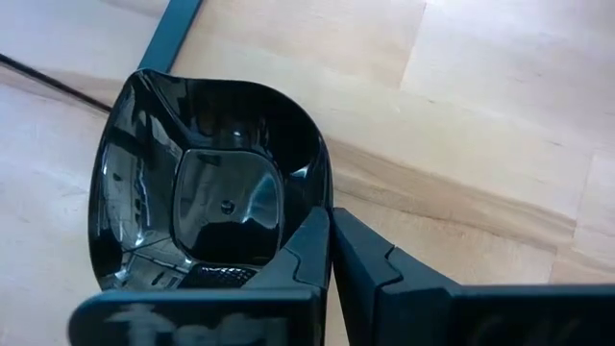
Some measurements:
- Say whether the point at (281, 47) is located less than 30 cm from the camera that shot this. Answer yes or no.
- yes
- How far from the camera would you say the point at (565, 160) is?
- 12.6 cm
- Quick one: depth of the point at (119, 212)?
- 11.2 cm
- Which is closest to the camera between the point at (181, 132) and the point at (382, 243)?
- the point at (382, 243)
